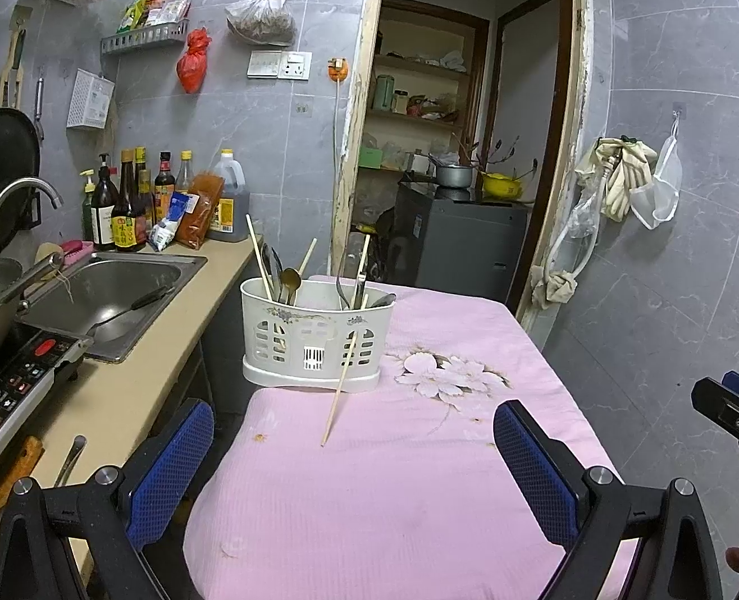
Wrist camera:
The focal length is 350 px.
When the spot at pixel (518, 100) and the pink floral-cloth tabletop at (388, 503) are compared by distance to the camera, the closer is the pink floral-cloth tabletop at (388, 503).
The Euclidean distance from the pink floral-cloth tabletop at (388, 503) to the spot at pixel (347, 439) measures 9.4 centimetres.
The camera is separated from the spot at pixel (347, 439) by 36.7 centimetres.
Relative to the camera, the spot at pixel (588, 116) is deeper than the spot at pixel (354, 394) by 42.1 centimetres.
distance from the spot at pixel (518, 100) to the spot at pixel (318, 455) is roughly 189.5 centimetres
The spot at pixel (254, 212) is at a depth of 94.0 centimetres.
